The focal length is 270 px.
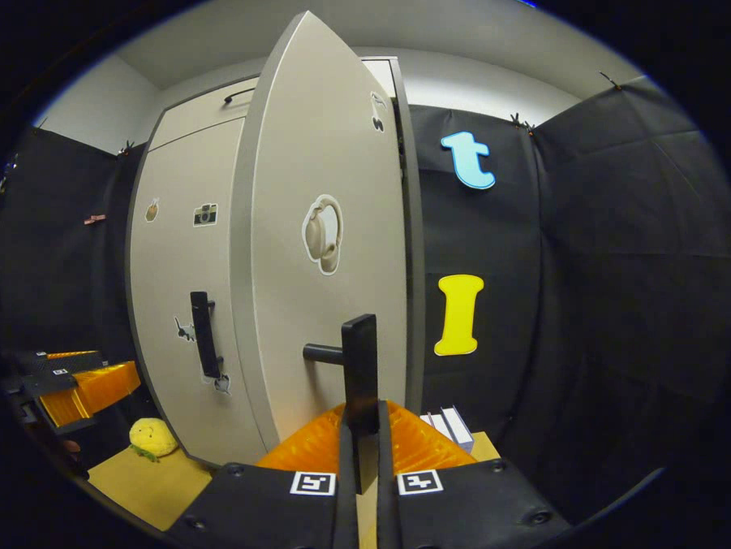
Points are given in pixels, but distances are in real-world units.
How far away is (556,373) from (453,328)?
45.1cm

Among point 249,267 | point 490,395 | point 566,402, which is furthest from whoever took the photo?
point 490,395

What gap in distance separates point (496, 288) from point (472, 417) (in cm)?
57.1

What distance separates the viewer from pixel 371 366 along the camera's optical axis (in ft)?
0.389

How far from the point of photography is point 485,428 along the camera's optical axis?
2.648 ft

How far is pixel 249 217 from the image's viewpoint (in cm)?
10.3

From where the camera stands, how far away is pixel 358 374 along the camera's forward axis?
0.112m

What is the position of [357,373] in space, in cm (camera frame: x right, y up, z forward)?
(-0.4, -5.1, 11.2)

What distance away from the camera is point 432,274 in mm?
793

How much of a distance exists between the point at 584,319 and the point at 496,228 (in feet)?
1.523

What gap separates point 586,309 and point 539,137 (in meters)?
0.788

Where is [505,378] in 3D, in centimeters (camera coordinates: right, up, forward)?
(53.7, -44.3, 81.2)

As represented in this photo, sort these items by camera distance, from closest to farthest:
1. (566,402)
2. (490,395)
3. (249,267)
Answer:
(249,267)
(566,402)
(490,395)

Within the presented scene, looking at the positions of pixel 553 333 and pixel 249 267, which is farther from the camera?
pixel 553 333

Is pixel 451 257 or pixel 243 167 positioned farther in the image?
pixel 451 257

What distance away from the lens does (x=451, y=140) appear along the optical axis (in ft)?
2.579

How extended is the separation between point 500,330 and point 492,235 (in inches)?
14.81

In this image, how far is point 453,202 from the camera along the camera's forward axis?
79.4 centimetres

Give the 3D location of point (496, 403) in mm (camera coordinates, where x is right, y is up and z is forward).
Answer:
(520, -566, 809)

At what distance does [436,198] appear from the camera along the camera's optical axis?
791 millimetres

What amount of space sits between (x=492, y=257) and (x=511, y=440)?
88.8 centimetres

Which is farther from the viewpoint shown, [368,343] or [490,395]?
[490,395]

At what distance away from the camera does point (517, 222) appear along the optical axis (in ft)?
2.663
